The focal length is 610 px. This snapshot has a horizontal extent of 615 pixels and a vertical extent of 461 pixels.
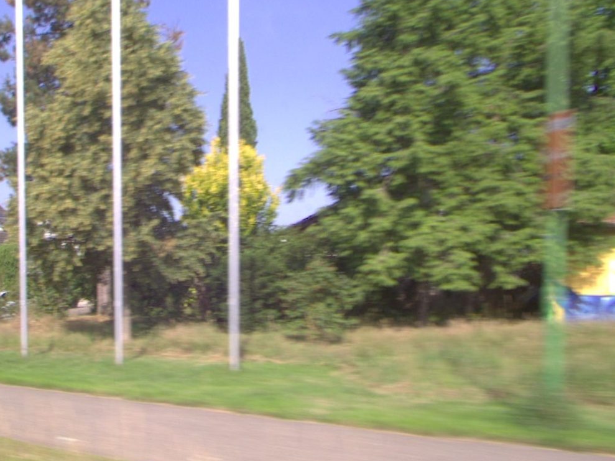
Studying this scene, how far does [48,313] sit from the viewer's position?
18.5 metres

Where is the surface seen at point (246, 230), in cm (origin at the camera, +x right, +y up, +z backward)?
(-207, 1, -2064)

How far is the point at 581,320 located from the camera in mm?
14623

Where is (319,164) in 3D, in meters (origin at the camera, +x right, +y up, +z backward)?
(0.25, 1.54, -15.54)

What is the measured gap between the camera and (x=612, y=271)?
1696 centimetres

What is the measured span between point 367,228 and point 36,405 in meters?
9.28

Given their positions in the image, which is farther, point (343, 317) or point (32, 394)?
point (343, 317)

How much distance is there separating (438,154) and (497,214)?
212cm

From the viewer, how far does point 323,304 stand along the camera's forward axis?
14393mm

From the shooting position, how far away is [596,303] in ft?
55.8

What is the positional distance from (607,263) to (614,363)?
9.14 meters

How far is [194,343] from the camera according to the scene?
1256 centimetres

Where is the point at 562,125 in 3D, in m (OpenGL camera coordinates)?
(2.34, 0.93, -6.42)

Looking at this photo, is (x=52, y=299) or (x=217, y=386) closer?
(x=217, y=386)

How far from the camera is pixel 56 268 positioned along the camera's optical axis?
1436cm

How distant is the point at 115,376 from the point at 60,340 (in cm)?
516

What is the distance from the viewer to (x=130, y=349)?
13.2 metres

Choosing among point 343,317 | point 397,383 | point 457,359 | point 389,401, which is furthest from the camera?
point 343,317

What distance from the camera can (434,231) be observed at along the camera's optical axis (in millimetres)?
14738

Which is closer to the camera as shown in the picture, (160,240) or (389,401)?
(389,401)

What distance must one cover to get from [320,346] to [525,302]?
11.9 meters

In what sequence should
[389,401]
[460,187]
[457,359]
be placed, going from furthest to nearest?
[460,187] → [457,359] → [389,401]

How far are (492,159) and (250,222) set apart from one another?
24.5 feet
